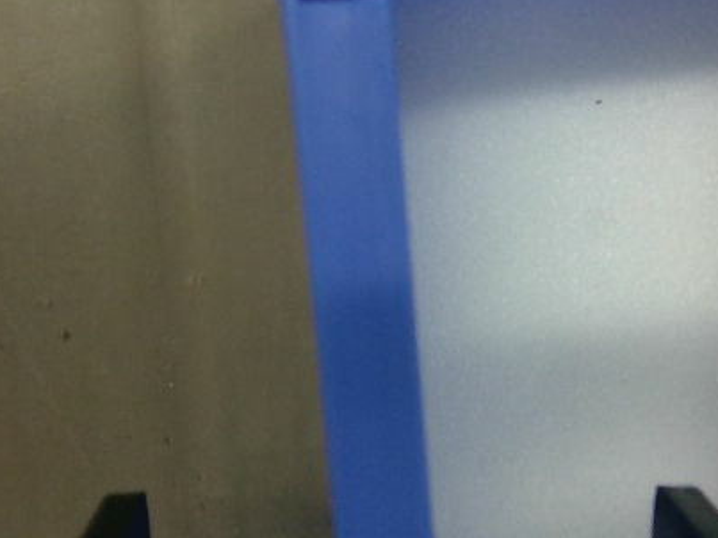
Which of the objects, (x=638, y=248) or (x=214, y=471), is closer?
(x=638, y=248)

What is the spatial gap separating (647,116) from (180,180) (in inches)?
4.71

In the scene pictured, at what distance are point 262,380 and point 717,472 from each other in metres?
0.121

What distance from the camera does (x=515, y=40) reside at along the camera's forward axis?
0.630 feet

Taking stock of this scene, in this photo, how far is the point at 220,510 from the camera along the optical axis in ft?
0.781

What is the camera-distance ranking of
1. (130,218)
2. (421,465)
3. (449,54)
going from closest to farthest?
(421,465) → (449,54) → (130,218)

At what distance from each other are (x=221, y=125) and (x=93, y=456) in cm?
9.9

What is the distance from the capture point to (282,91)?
216mm

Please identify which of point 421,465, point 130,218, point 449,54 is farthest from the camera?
point 130,218

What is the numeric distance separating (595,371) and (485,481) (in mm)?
39

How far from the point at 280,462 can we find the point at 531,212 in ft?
0.328

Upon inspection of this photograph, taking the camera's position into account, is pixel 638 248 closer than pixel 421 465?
No

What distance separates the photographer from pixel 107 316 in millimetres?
225

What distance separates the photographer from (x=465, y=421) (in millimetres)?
210

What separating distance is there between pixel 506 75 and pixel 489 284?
5.0cm

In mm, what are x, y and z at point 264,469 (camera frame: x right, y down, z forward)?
(-27, 56, 236)

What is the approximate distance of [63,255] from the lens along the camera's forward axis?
221mm

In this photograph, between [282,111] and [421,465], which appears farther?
[282,111]

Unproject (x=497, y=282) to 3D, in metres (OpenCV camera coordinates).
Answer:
(0.034, 0.003, 0.203)

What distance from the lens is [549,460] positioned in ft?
0.701

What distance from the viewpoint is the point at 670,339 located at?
8.23 inches

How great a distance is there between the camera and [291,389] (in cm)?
23.2

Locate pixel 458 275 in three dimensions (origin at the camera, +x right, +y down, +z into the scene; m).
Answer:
(0.024, 0.001, 0.202)
